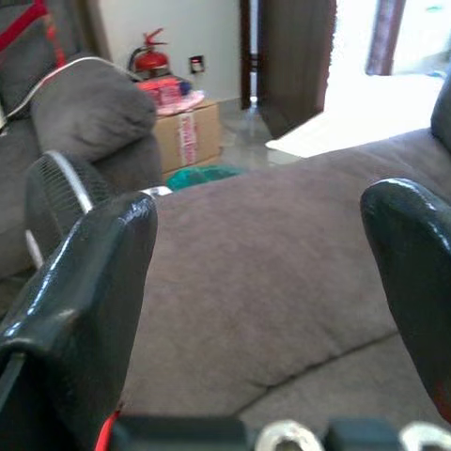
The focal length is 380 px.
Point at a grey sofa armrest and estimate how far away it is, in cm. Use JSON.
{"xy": [90, 112], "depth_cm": 84.7}
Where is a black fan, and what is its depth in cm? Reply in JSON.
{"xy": [65, 187], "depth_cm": 60.8}
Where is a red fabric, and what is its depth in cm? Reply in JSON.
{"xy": [25, 21], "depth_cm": 107.1}
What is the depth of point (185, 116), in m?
1.15
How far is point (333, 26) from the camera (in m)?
1.10
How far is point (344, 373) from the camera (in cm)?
43.9
